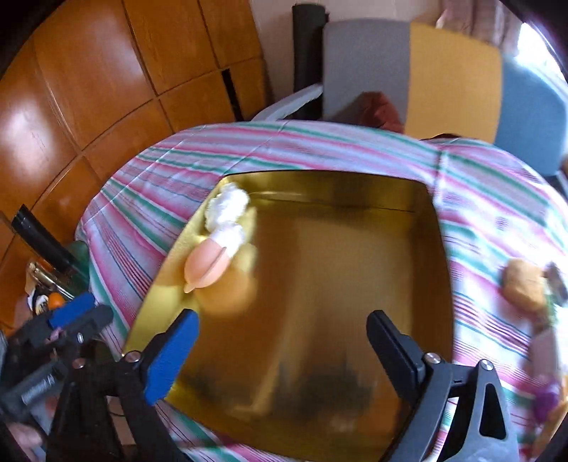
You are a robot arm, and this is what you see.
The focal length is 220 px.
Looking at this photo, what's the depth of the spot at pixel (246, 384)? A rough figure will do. Roughly 17cm.
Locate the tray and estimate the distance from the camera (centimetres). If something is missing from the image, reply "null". (436, 248), 18cm
